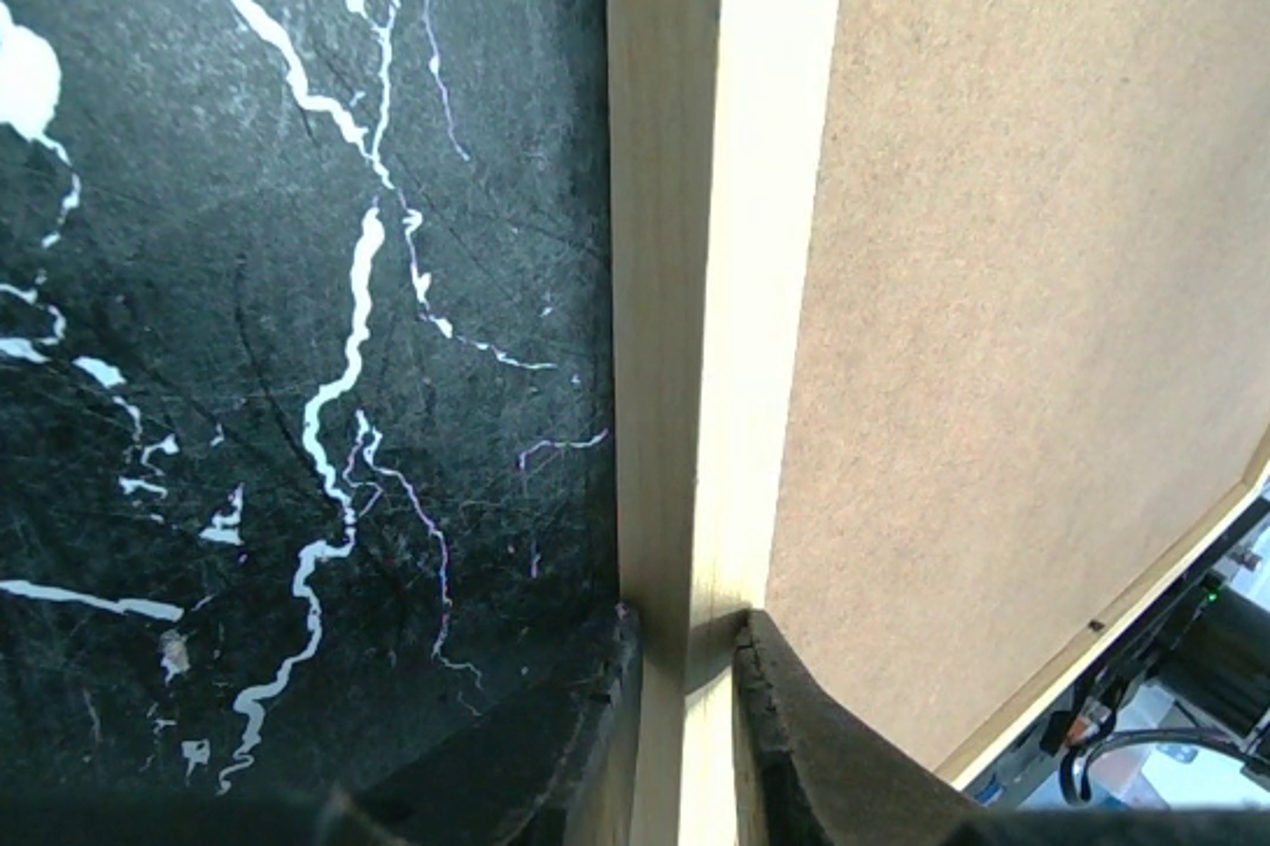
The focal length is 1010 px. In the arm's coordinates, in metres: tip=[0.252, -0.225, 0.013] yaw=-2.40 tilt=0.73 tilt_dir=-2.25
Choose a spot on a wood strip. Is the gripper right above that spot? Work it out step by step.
Wood strip: pixel (683, 628)
Where the gripper would land: (676, 620)
Gap right in the picture: about -0.003 m
Gap up in the picture: about 0.007 m
Picture right, in the arm's axes = (cos(yaw), sin(yaw)) = (cos(-2.40), sin(-2.40)) = (-0.737, -0.675)
Picture up, in the arm's axes = (-sin(yaw), cos(yaw)) = (0.675, -0.737)
Move = gap right * picture right + gap up * picture up = -0.003 * (-0.737, -0.675) + 0.007 * (0.675, -0.737) = (0.007, -0.003) m
Goal = tip + move = (0.252, -0.225) + (0.007, -0.003) = (0.259, -0.228) m
Length of the move = sqrt(0.007^2 + (-0.003)^2) = 0.008 m
Lined up (within 0.02 m)? 0.008 < 0.02, so yes
